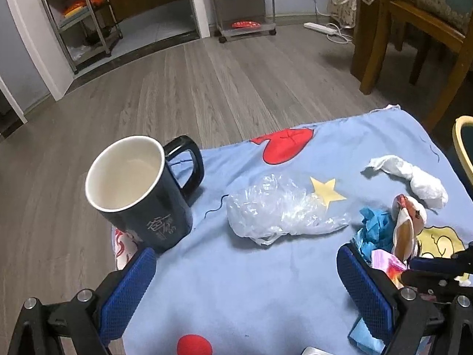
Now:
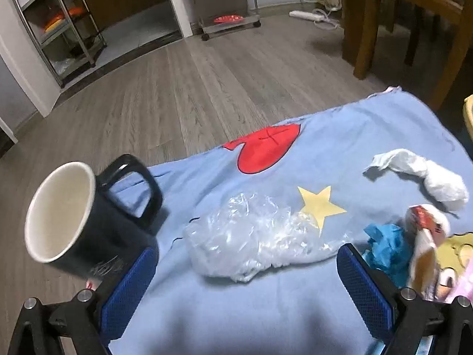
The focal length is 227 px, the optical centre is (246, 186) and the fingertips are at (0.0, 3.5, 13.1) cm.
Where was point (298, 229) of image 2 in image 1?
[311, 205]
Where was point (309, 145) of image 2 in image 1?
[319, 146]
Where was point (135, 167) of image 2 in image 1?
[190, 145]
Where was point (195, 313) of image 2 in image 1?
[224, 272]
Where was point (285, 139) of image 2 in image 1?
[300, 140]
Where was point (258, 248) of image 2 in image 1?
[282, 216]
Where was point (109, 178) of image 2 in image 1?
[172, 151]
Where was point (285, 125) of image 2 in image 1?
[301, 129]
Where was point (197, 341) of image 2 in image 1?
[223, 296]
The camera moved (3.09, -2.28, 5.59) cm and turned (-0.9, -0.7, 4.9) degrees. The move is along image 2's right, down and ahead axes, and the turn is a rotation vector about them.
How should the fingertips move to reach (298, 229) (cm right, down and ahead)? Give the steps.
Match in image 1: (311, 205)
Lens distortion: small
Without the rotation = (311, 205) rotated by (0.9, 0.7, -4.9) degrees = (315, 196)
Shift in y = 196 − 229 = -33 px
Pixels from centre = 196 − 186 = 10 px
Depth = (focal length × move down − pixels from centre × move ahead) ÷ shift = (227 × (-2.28) − 10 × 5.59) ÷ (-33) = (-517.56 − 55.9) ÷ (-33) = -573.46 ÷ (-33) = 17.4 cm
Right of the camera ≈ 4.1 cm
Down from the camera ≈ 3.4 cm
From the fingertips = (right, down, depth) − fingertips = (4.1, 3.4, 17.4) − (0.0, 3.5, 13.1) = (4.1, -0.1, 4.3) cm
Between the fingers? no
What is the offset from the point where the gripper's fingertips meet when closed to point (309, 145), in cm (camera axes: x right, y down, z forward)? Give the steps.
Match in image 1: (319, 146)
Lens distortion: small
Without the rotation = (319, 146) rotated by (0.9, 0.7, -4.9) degrees = (318, 136)
Shift in x = 318 − 309 = 9 px, too small to triangulate
Estimated depth ≈ 24.9 cm
Right of the camera ≈ 7.2 cm
Down from the camera ≈ -4.6 cm
From the fingertips = (right, down, depth) − fingertips = (7.2, -4.6, 24.9) − (0.0, 3.5, 13.1) = (7.2, -8.1, 11.8) cm
Between the fingers? no
